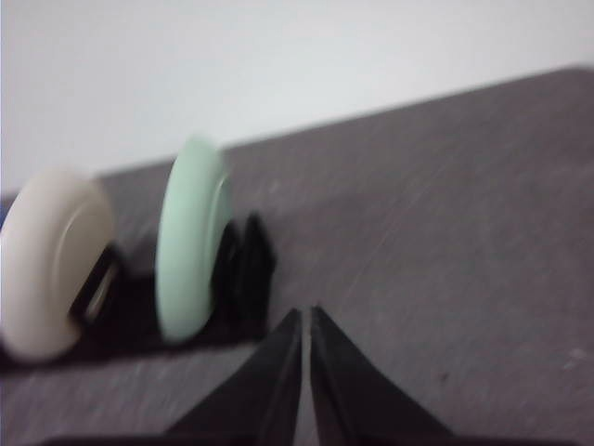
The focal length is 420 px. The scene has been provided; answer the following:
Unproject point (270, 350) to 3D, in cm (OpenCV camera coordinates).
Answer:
(-0.8, 3.0, 9.7)

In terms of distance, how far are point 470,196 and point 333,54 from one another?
1.154 ft

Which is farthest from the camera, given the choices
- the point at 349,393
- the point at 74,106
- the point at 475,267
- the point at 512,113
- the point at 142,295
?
the point at 74,106

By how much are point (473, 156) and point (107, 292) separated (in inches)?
19.39

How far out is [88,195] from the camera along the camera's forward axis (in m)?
0.419

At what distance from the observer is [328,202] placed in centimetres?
57.1

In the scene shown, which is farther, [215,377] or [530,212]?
[530,212]

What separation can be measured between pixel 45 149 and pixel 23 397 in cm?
54.3

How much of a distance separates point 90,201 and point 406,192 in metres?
0.368

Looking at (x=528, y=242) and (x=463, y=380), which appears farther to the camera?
(x=528, y=242)

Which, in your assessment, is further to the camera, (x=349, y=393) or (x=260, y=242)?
(x=260, y=242)

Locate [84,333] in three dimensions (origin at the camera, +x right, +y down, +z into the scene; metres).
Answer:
(-0.216, 0.109, 0.414)

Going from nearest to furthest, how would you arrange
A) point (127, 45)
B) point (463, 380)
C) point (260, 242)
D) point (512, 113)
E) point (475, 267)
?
point (463, 380)
point (475, 267)
point (260, 242)
point (512, 113)
point (127, 45)

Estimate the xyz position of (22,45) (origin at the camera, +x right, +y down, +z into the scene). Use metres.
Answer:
(-0.470, -0.294, 0.697)

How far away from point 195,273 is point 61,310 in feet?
0.516

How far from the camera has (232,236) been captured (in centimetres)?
44.6

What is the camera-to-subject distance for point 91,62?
71.6cm

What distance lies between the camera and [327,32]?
2.243 ft

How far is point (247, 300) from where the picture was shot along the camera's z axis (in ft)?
1.237

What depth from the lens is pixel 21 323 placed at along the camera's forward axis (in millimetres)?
353

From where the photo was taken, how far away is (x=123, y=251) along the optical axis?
1.960ft

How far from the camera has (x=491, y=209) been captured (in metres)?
0.482

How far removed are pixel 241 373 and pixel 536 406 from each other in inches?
11.98
